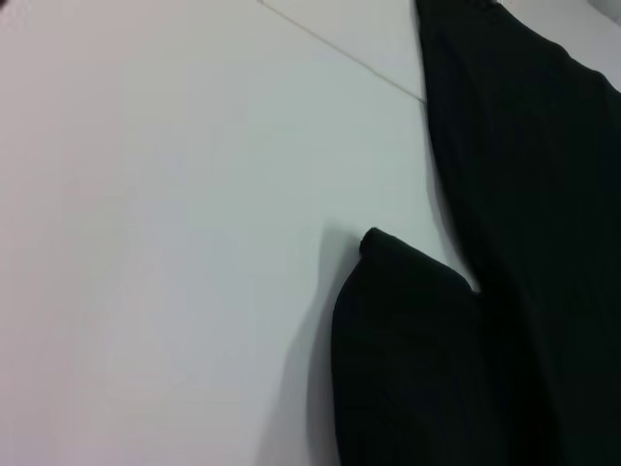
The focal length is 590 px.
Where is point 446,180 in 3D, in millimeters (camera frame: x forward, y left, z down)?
(386, -93, -37)

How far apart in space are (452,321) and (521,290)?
63 millimetres

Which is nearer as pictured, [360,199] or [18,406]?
[18,406]

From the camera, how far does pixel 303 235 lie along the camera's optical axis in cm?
28.3

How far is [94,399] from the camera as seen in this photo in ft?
0.627

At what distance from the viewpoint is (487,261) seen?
35.2 centimetres

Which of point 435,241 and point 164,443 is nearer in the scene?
point 164,443

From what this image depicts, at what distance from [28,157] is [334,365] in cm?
14.8

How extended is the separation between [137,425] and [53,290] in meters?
0.054

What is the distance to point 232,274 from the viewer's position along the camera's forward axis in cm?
24.6

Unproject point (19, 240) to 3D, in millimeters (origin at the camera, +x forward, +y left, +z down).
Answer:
(207, 99, 1)

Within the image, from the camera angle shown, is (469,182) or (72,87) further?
(469,182)

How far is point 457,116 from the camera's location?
0.440 m

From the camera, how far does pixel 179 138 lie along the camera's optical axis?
276mm

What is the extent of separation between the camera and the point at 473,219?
36.8 cm

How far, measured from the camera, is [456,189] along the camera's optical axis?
38.2 cm

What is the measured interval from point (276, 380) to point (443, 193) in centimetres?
19.6
